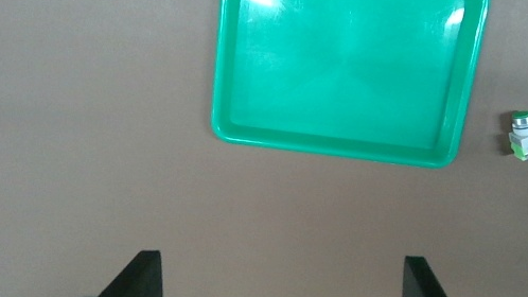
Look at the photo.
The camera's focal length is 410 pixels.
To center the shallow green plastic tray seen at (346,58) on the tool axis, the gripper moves 0.060 m right and 0.116 m up.
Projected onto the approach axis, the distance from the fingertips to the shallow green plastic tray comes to 0.403 m.
